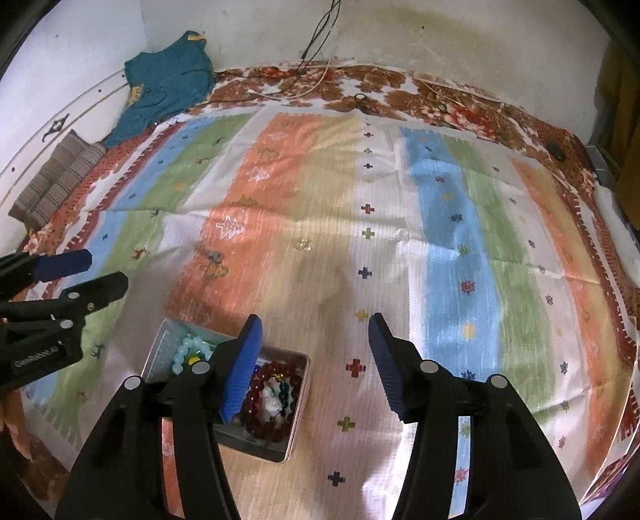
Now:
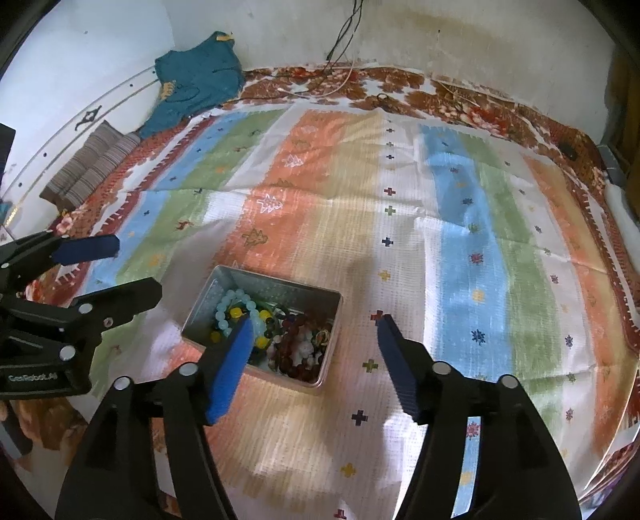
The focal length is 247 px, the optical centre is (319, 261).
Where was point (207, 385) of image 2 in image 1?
on the gripper
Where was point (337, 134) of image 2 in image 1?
[308, 140]
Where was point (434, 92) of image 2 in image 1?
[416, 92]
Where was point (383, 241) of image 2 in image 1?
[360, 272]
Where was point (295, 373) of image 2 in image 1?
[262, 433]
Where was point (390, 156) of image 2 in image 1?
[368, 165]
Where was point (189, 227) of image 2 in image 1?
[145, 256]
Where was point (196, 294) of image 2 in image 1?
[153, 339]
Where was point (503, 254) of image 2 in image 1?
[496, 278]
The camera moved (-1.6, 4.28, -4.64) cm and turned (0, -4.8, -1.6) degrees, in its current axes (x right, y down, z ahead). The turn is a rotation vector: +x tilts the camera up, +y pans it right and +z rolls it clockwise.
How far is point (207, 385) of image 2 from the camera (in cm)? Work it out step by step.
Match in image 1: it moves with the camera, so can't triangulate
Depth ≈ 6.7 cm
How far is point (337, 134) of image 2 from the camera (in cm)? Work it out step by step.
Match in image 1: (308, 140)
Lens distortion: too large to triangulate
Depth ≈ 51.4 cm
